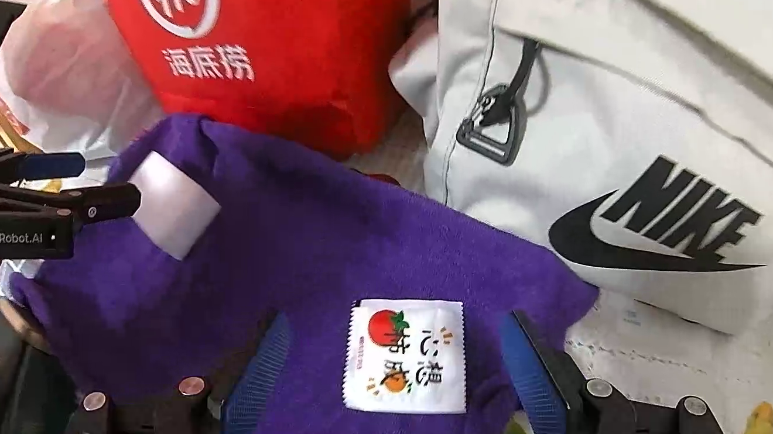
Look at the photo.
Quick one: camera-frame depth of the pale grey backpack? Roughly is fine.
5 inches

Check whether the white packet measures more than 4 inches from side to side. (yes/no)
no

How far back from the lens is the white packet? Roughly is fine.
7 inches

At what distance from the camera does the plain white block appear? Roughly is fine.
8 inches

